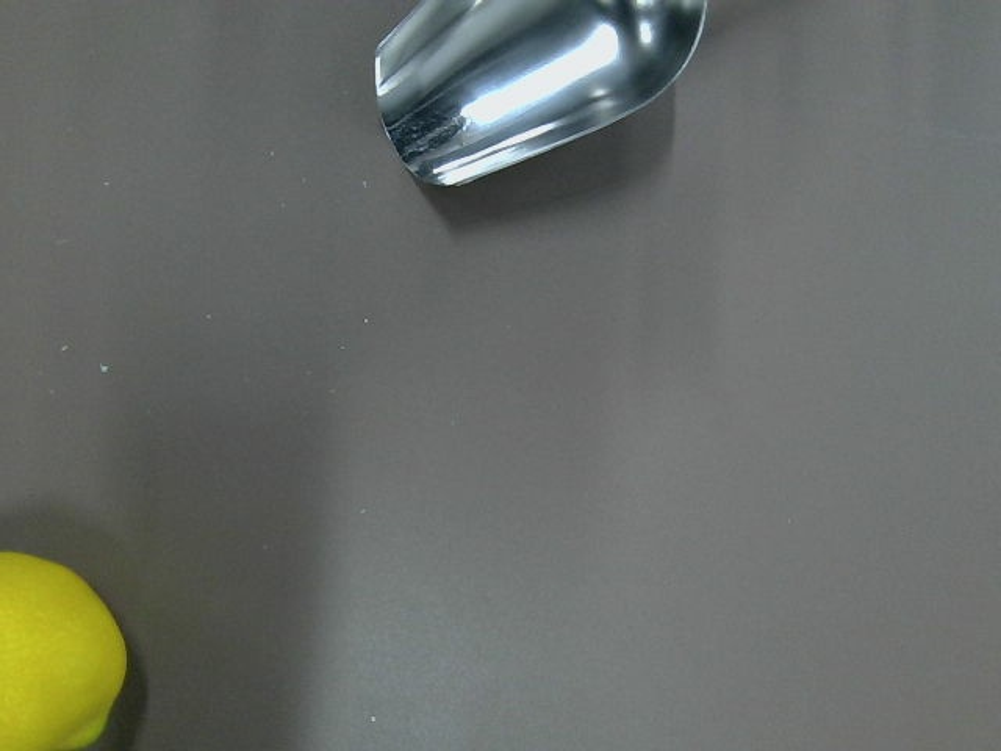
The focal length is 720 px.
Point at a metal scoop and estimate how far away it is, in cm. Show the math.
Position in the image: (532, 86)
Edges: (376, 93), (662, 93)
Apparent span = 662 - 376 = 286 px
True span ≈ 12.5 cm
Distance from the camera = focal length × true span / apparent span = 720 × 12.5 / 286 = 31.5 cm
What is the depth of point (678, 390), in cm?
34.0
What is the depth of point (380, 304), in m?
0.333
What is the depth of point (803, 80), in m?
0.346
